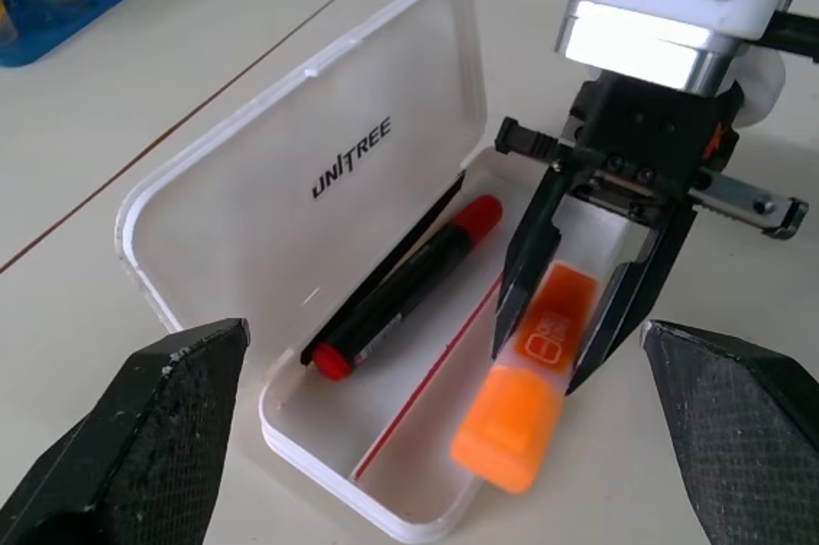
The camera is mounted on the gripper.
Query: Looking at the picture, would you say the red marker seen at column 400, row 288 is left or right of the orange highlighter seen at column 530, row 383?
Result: Left
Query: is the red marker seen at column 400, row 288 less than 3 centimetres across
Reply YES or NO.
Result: YES
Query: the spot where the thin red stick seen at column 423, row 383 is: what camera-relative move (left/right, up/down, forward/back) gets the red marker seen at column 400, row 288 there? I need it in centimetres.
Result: Right by 0.9 centimetres; down by 3.9 centimetres; back by 1.6 centimetres
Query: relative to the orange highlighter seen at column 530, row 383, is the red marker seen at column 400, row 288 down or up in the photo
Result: Up
